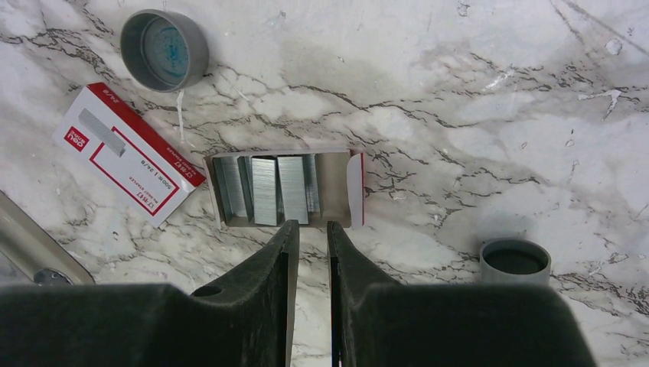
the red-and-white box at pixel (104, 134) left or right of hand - Left
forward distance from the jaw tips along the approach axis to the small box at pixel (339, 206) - 0.7 in
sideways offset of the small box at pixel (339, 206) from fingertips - Right: 0.5 in
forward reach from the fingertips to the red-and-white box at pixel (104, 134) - 1.7 in
